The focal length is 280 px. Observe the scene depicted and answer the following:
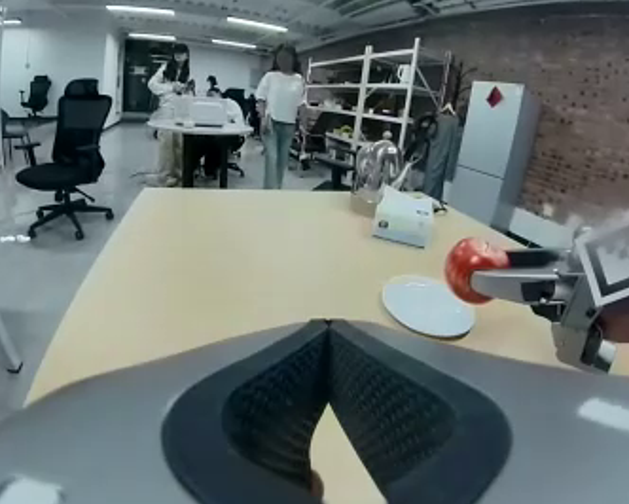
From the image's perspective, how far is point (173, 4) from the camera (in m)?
3.553

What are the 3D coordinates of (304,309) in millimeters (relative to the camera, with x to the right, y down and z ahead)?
(-15, 85, 426)

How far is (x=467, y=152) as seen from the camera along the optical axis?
240.6 cm

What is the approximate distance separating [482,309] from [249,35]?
19.085ft

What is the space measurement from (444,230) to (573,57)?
9.082ft

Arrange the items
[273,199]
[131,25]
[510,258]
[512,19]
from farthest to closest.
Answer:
[131,25] > [512,19] > [273,199] > [510,258]

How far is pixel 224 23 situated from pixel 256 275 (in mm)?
5756

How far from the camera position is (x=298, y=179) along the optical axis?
3715mm

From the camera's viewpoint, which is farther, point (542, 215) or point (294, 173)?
point (294, 173)

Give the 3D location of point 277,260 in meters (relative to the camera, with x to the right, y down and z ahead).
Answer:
(-0.068, 0.017, 0.533)

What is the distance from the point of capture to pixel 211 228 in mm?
607

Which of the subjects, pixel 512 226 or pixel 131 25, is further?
pixel 131 25

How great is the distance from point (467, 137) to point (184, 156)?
2648 mm

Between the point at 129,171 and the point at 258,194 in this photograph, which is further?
the point at 129,171

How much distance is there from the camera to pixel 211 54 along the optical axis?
4172 millimetres

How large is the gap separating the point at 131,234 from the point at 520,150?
2.926 m

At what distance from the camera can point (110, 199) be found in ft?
7.664

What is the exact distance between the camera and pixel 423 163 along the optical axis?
318.9cm

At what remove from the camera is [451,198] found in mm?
2687

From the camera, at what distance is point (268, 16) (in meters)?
4.066

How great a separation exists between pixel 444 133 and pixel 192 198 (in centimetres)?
282.5

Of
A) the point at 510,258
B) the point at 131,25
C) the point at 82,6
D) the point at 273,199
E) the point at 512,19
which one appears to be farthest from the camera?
the point at 131,25

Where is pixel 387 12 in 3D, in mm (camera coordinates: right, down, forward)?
(1073, -3420, 3135)
